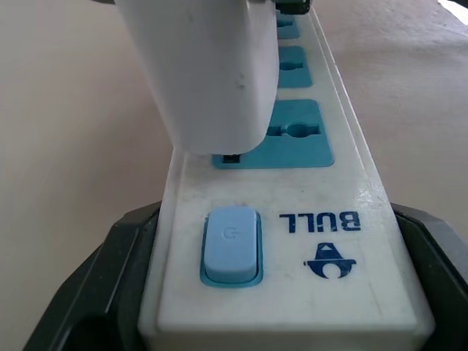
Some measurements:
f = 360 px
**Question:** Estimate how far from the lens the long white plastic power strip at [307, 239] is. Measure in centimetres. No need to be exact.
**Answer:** roughly 8 centimetres

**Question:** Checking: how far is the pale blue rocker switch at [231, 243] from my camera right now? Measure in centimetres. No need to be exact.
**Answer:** roughly 7 centimetres

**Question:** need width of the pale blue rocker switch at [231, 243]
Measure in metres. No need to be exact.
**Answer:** roughly 0.01 metres

